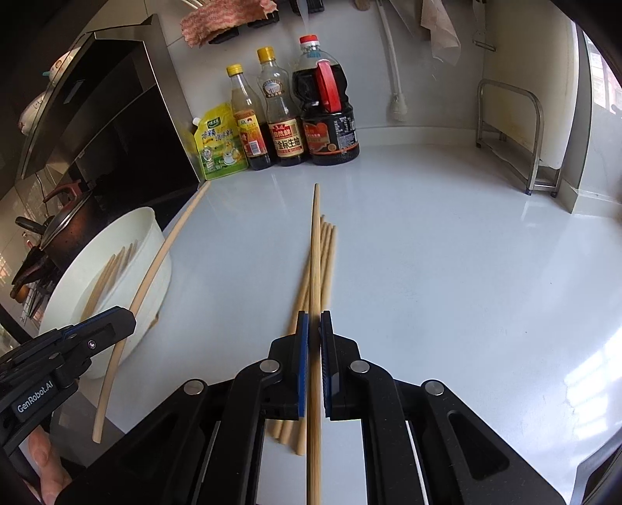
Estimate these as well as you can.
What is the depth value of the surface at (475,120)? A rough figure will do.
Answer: I'd estimate 0.36 m.
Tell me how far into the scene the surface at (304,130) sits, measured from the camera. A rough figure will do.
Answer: Around 0.40 m.
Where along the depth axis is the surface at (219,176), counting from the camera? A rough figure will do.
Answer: About 0.53 m.
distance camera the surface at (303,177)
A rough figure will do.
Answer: Looks like 0.41 m.
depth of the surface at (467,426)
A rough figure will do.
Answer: Depth: 0.05 m.
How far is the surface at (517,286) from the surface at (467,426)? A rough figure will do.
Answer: My estimate is 0.20 m.
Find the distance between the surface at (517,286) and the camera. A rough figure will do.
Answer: Close to 0.17 m.
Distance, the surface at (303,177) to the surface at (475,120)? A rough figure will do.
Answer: roughly 0.41 m
